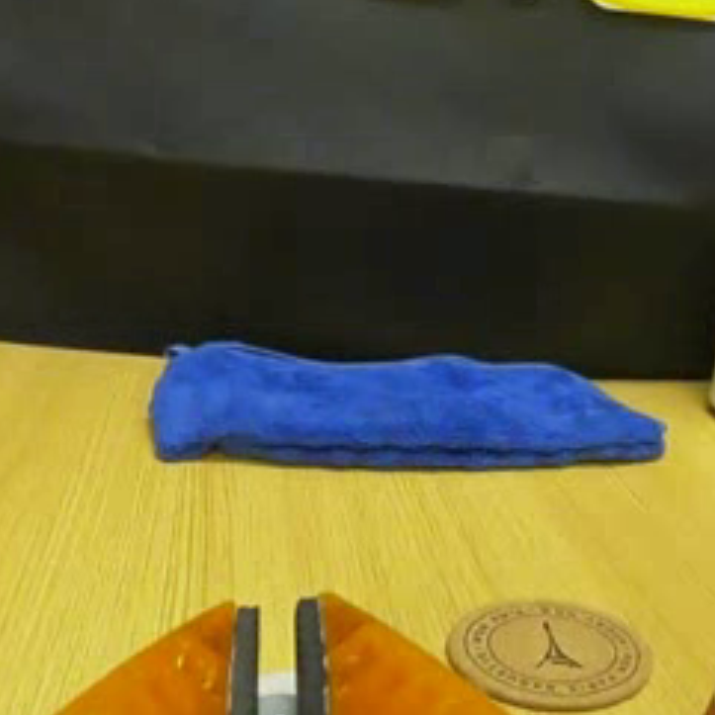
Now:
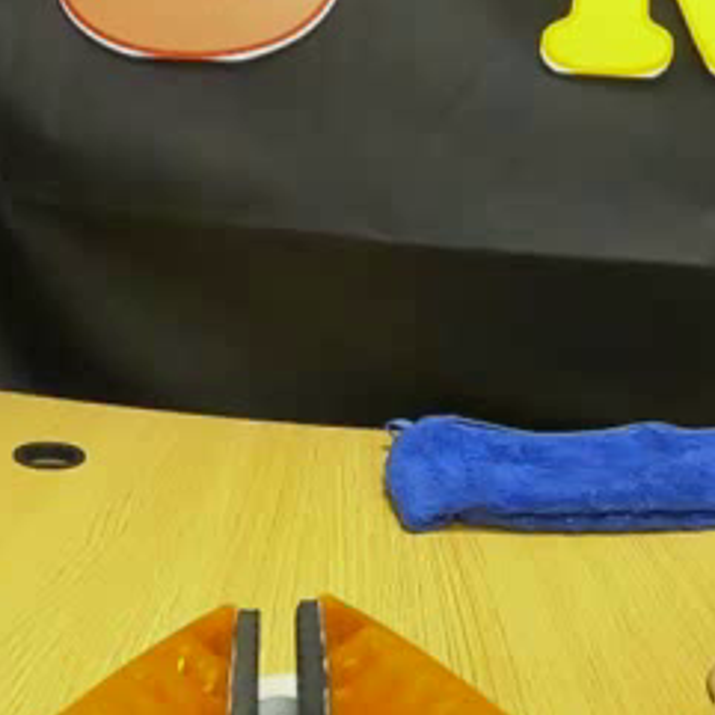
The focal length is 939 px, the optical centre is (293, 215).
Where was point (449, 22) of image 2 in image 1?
out of view
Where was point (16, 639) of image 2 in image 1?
out of view
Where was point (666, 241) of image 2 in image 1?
[458, 163]
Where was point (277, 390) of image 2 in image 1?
[58, 315]
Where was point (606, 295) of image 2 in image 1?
[394, 218]
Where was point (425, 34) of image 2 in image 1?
out of view
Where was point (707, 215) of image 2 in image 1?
[503, 136]
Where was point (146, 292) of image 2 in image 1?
out of view
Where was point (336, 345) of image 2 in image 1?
[116, 268]
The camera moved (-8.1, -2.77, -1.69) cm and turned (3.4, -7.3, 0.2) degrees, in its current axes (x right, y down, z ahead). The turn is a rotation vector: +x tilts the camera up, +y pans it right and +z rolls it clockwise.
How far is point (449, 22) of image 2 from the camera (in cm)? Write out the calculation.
Same point in image 1: out of view, so can't triangulate
Depth ≈ 74.8 cm
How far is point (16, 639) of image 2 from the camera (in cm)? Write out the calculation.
Same point in image 1: out of view, so can't triangulate
Depth ≈ 37.7 cm
